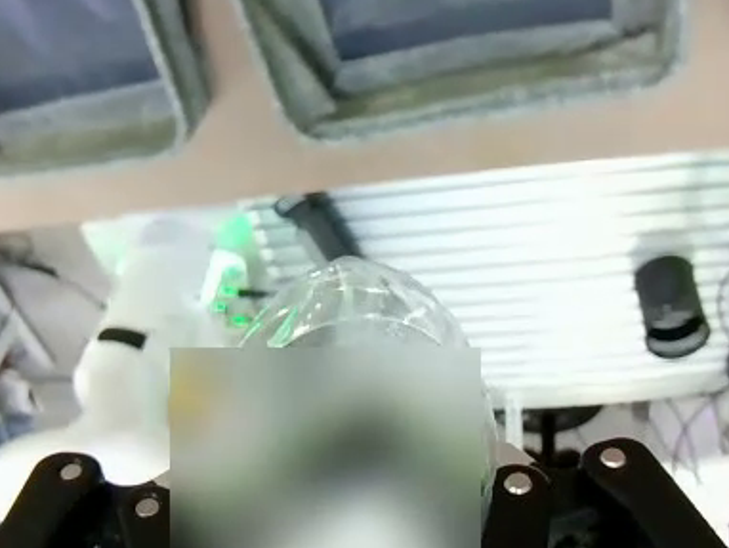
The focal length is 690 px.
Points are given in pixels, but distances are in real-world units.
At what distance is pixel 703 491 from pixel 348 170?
2.495 ft

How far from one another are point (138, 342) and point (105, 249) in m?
0.222

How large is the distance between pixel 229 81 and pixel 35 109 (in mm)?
197

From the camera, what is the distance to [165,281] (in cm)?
79.9

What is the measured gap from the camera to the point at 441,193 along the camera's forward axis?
0.784 metres

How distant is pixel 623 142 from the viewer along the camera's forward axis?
1.798 ft

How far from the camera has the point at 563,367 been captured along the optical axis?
948 millimetres

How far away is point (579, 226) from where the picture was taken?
790mm

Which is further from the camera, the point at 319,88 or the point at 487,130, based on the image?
the point at 487,130

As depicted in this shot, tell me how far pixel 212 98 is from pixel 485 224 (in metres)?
0.370

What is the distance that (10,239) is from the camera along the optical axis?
198.0cm

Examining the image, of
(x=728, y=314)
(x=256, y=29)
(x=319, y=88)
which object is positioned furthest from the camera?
(x=728, y=314)

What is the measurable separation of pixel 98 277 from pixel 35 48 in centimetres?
160.2

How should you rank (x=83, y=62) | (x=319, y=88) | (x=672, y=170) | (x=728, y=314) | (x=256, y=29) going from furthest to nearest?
(x=728, y=314) > (x=672, y=170) > (x=83, y=62) > (x=319, y=88) > (x=256, y=29)

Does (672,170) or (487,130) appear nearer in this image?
(487,130)

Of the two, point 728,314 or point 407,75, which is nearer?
point 407,75

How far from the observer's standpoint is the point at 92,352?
28.06 inches

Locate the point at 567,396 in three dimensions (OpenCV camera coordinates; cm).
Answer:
(29.6, 17.9, 98.6)

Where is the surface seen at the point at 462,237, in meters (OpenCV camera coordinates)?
(0.116, -0.042, 0.823)

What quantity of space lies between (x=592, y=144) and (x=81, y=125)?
44.4 centimetres

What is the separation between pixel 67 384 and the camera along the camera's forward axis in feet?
8.042

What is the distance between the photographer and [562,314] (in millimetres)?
885

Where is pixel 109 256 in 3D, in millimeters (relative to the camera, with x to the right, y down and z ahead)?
(-339, -20, 896)
